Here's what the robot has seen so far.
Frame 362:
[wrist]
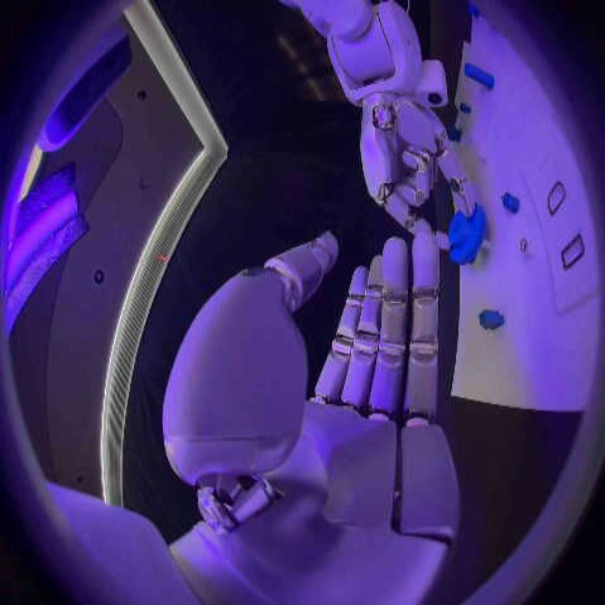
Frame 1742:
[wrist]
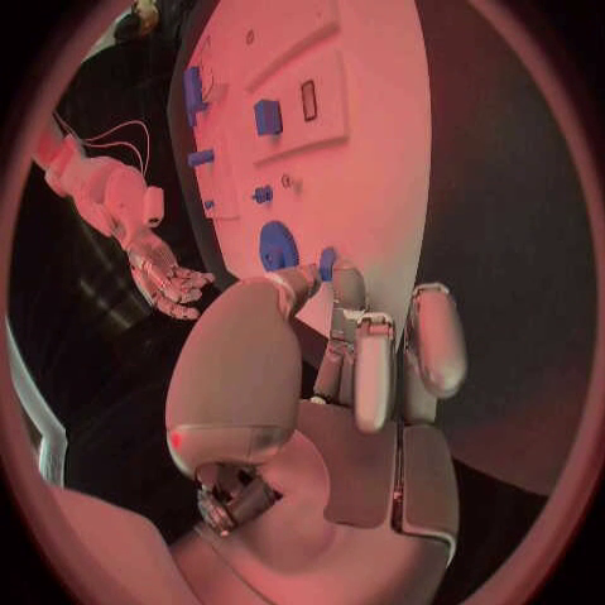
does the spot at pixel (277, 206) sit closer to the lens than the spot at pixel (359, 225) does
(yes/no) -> No.
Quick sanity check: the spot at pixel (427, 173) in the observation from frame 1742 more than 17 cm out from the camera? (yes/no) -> No.
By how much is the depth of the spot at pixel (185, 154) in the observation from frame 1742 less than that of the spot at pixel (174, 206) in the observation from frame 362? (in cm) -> 74.7 cm.
